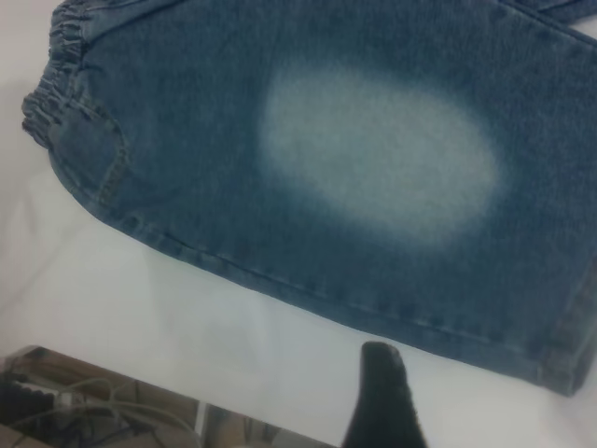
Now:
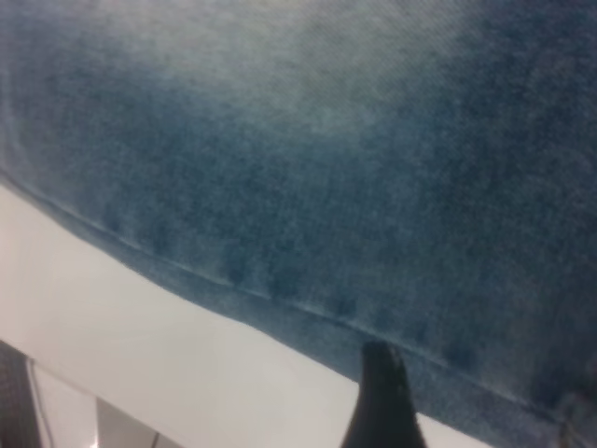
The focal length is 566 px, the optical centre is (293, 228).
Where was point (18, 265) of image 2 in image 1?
[190, 326]
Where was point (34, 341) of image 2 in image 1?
[189, 378]
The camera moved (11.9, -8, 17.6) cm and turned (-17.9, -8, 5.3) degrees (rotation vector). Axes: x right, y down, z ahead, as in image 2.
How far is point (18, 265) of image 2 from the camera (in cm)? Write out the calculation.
Match in image 1: (190, 326)
Lens distortion: small
With the camera's turn undone = (190, 326) rotated by (17.9, 8, -5.3) degrees = (272, 153)
Shift in x = 272 − 18 = 254 px
Pixels from centre = 272 − 293 = -21 px
Depth = (focal length × move right − pixels from centre × move ahead) ÷ shift = (566 × 11.9 − (-21) × 17.6) ÷ 254 = (6735.4 − (-369.6)) ÷ 254 = 7105 ÷ 254 = 28.0 cm
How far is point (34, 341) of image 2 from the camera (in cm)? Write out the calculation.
Match in image 1: (189, 378)
Lens distortion: small
With the camera's turn undone = (189, 378) rotated by (17.9, 8, -5.3) degrees = (277, 202)
Shift in x = 277 − 34 = 243 px
Pixels from centre = 277 − 293 = -16 px
Depth = (focal length × move right − pixels from centre × move ahead) ÷ shift = (566 × 11.9 − (-16) × 17.6) ÷ 243 = (6735.4 − (-281.6)) ÷ 243 = 7017 ÷ 243 = 28.9 cm
